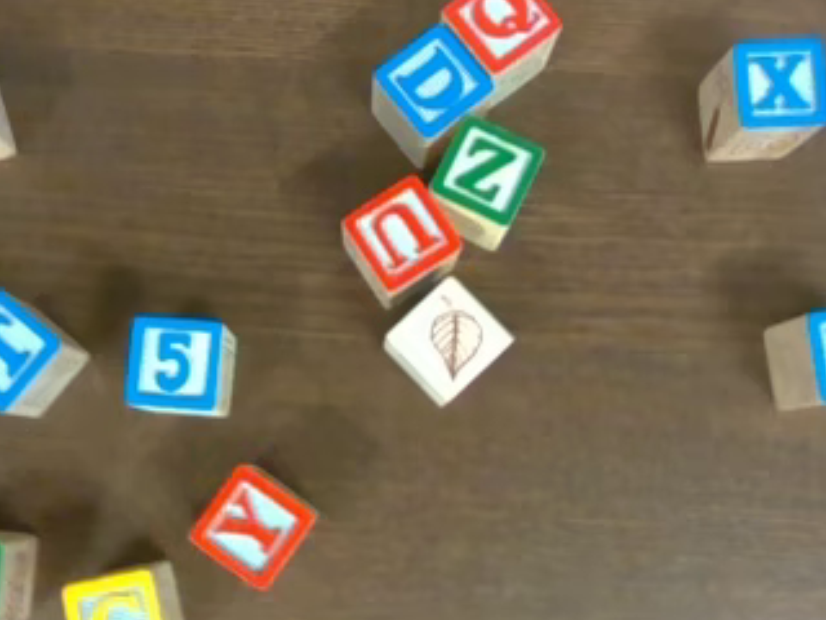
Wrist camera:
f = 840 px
Q: Scanning this photo from top to bottom, which of the red-printed block @ (256, 523) or the blue-printed cube @ (181, 362) do you reach last?
A: the red-printed block
Q: Measuring each object's horizontal distance from the right edge of the image, which is closer, the red-printed block @ (256, 523) or the yellow cube @ (125, 613)?
A: the red-printed block
Q: If an object sitting exactly at the photo's centre swapped places with the red-printed block @ (256, 523), which way would that object move, left or right?
A: left
Q: To reach the blue-printed cube @ (181, 362) from the image centre, should the gripper move away from or towards the image's right edge?
A: away from
Q: To crop the yellow cube @ (125, 613) out of the photo while keeping the blue-printed cube @ (181, 362), which edge should you trim from: bottom or top?
A: bottom
